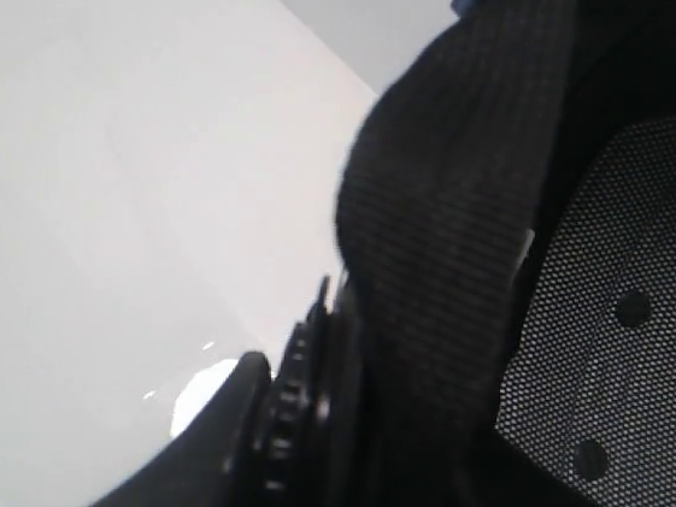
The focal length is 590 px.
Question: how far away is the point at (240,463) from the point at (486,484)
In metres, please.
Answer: 0.032 metres

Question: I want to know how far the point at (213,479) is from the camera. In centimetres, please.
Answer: 7.3 centimetres

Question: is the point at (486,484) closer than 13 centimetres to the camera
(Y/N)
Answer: Y

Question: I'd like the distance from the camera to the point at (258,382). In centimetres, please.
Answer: 10.1 centimetres

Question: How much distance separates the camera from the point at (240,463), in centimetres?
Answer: 8.0 centimetres

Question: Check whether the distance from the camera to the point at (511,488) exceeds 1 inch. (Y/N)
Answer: Y

